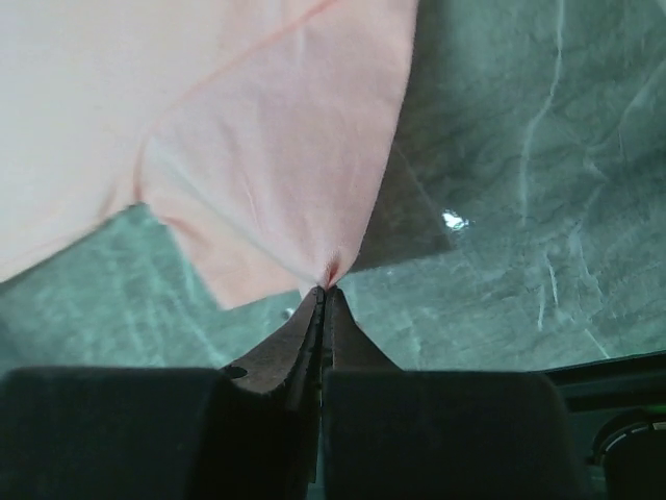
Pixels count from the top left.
**Question:** Say the depth of point (83, 243). I need it in metres. Tell me briefly.
**Answer:** Close to 0.319 m.

**Question:** Tell me if point (589, 83) is farther away than point (270, 161). Write 1 for yes and 0 for no.
**Answer:** 0

**Question:** Which is the more faraway one, point (233, 39) or point (187, 182)? Tell me briefly.
**Answer:** Point (187, 182), by depth.

**Question:** Need to know the nearer one: point (285, 252) or point (638, 61). Tell me briefly.
**Answer:** I'd say point (638, 61).

